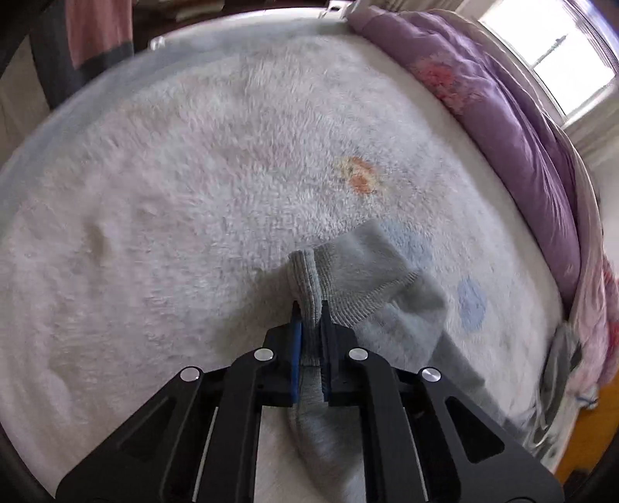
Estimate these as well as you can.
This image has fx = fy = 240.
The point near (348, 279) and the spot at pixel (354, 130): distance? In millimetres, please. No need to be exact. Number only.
109
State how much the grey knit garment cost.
I can't tell the garment's price from the photo.
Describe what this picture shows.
A black two-fingered gripper is at a grey knit garment lying on a pale, fuzzy bed cover, with purple and pink floral bedding and a bright window at the upper right.
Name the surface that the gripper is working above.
A bed with a pale cover
